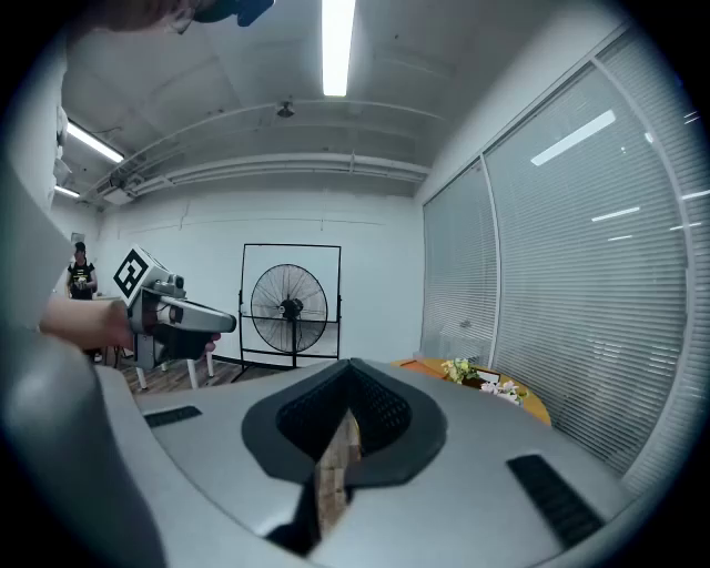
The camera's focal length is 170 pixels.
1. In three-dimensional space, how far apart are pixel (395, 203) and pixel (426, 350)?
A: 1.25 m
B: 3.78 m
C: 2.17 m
C
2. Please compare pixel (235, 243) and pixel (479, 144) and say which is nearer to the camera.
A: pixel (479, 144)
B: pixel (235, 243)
A
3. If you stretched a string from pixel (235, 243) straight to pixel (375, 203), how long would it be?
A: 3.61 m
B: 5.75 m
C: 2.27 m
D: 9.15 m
C
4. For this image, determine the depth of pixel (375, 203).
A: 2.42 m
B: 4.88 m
A
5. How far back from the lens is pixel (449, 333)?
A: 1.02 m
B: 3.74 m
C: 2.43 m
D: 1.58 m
D
